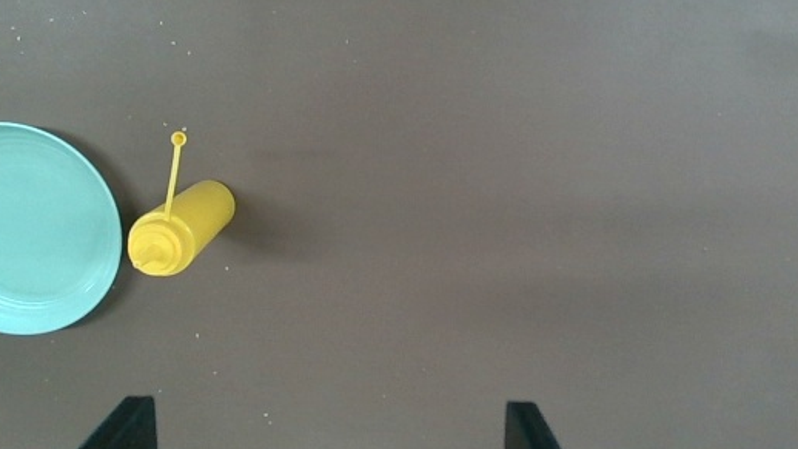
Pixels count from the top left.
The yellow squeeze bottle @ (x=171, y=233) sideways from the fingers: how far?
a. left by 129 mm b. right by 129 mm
a. left by 129 mm
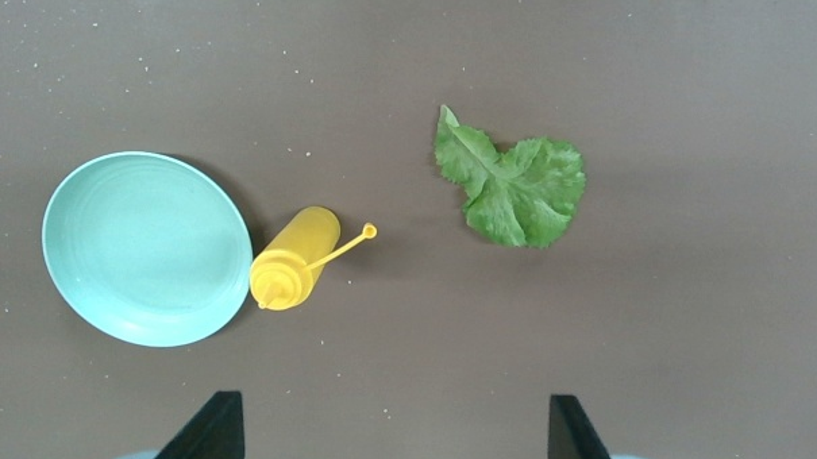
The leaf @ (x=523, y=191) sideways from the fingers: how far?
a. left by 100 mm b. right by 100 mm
b. right by 100 mm
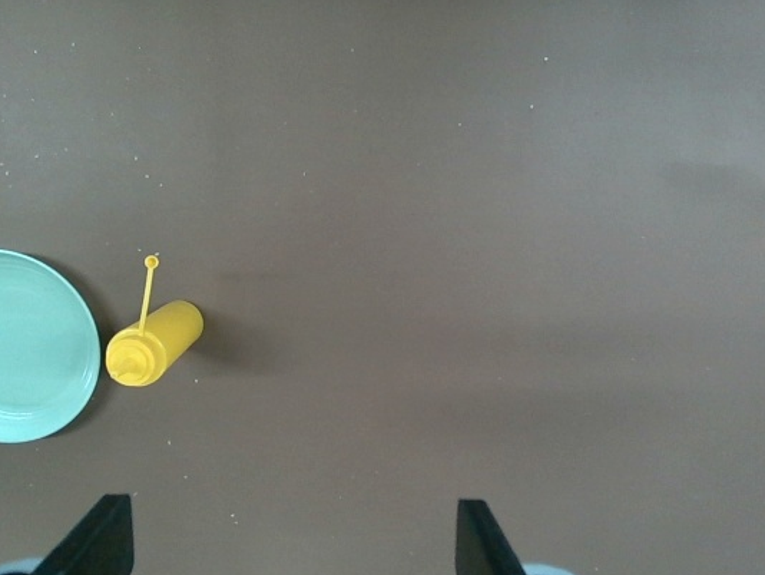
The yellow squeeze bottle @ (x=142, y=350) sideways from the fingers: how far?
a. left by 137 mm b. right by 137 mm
a. left by 137 mm
